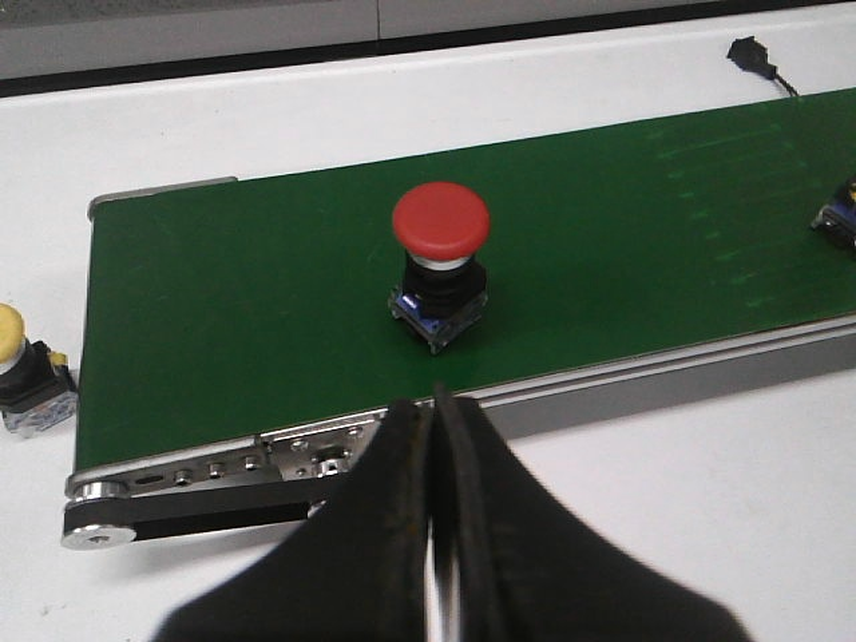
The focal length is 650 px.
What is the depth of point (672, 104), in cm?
50.8
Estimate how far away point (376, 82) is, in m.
0.518
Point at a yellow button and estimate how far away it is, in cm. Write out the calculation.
Location: (10, 317)
Endpoints: (12, 308), (12, 357)
Size in pixels = 357 − 308 = 49 px
Physical size ≈ 2.4 cm
Distance from the camera = focal length × physical size / size in pixels = 650 × 2.4 / 49 = 31.8 cm
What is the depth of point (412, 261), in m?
0.268
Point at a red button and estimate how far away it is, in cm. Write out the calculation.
Location: (442, 220)
Endpoints: (393, 221), (488, 221)
Size in pixels = 488 − 393 = 95 px
Physical size ≈ 3.7 cm
Distance from the camera = focal length × physical size / size in pixels = 650 × 3.7 / 95 = 25.3 cm
